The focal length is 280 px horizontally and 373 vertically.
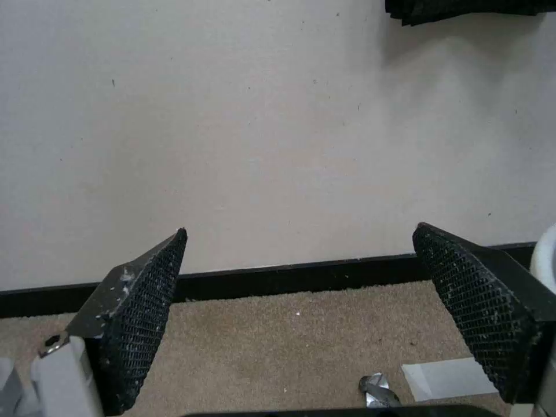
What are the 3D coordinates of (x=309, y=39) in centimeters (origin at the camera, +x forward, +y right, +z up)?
(44.8, 5.1, 20.8)

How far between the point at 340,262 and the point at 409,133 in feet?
0.759

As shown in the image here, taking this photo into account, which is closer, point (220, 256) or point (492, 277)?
point (492, 277)

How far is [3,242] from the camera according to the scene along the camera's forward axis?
0.561 metres

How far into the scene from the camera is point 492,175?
536mm

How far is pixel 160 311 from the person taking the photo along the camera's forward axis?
0.100m

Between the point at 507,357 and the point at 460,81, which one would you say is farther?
the point at 460,81

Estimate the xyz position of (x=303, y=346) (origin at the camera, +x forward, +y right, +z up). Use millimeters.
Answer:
(520, 48, -185)

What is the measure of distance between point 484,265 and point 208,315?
0.562m

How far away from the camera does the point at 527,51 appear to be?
1.507ft

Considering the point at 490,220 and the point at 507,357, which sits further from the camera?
the point at 490,220

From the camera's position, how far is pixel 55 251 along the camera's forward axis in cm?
57.3

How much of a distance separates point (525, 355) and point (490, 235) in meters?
0.636

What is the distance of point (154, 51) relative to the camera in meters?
0.449

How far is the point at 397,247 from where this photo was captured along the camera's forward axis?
1.933 ft

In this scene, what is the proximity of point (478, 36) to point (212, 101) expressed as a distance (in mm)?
442

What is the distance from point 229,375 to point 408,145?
0.444 meters

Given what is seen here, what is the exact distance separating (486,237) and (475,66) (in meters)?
0.277

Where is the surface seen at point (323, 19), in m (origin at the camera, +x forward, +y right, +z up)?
(0.439, 0.071, 0.227)

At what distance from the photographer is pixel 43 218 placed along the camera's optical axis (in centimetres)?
54.6

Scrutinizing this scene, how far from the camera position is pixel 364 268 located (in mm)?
594
